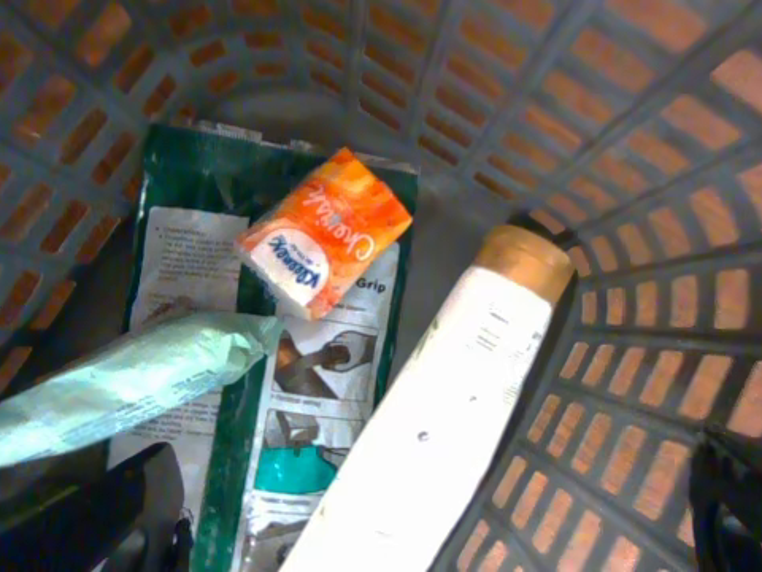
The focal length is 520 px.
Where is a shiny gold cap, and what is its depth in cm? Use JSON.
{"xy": [518, 255], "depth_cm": 25.6}
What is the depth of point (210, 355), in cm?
19.5
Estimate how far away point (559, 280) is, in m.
0.260
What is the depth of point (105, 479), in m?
0.076
